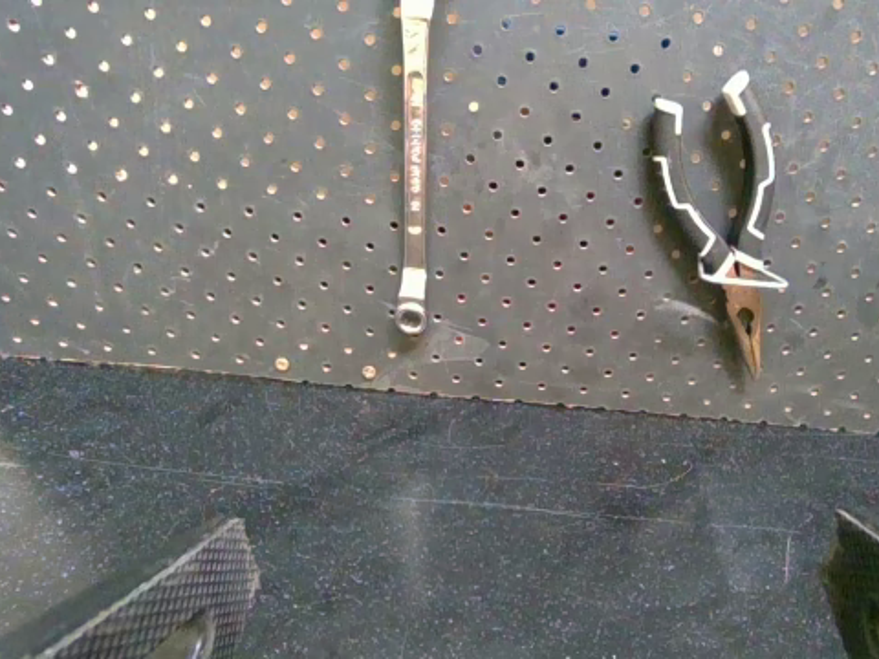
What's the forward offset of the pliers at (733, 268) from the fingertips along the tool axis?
about 0.229 meters
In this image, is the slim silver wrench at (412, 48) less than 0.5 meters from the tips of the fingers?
yes
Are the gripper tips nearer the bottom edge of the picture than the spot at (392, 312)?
yes
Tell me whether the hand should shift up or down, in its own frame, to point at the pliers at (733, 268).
down
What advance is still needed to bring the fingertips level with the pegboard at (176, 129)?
about 0.229 meters
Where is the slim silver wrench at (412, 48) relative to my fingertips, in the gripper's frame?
left by 0.066 meters / up by 0.069 meters / forward by 0.226 meters
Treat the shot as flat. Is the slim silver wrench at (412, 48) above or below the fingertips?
above
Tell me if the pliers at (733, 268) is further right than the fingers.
yes
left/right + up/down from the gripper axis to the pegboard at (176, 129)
left by 0.190 meters / up by 0.033 meters
